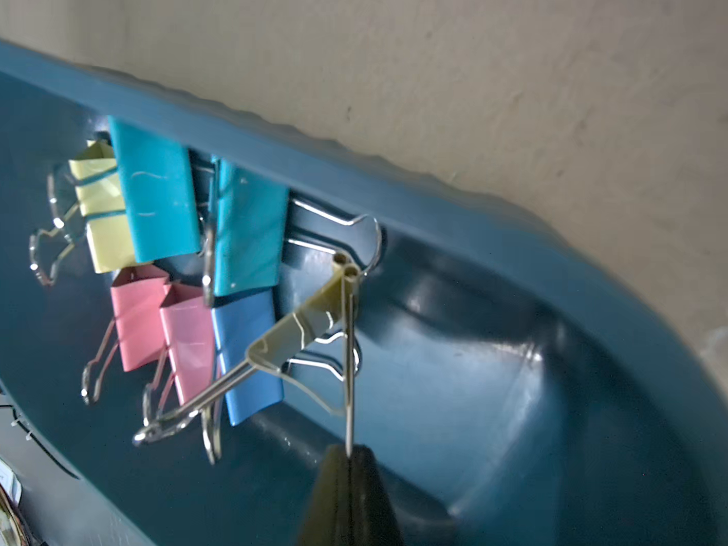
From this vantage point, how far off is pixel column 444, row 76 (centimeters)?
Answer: 9.7 cm
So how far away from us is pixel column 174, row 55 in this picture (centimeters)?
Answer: 13.3 cm
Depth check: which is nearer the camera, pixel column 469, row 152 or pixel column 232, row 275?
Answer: pixel column 469, row 152
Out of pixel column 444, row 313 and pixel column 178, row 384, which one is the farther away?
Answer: pixel column 178, row 384
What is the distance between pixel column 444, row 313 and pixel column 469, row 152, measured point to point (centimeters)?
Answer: 4.9 cm
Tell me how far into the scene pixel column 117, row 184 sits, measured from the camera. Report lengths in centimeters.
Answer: 14.8 cm
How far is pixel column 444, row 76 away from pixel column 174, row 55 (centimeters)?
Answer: 10.7 cm
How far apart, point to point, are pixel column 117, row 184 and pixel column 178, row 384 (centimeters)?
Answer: 8.8 cm
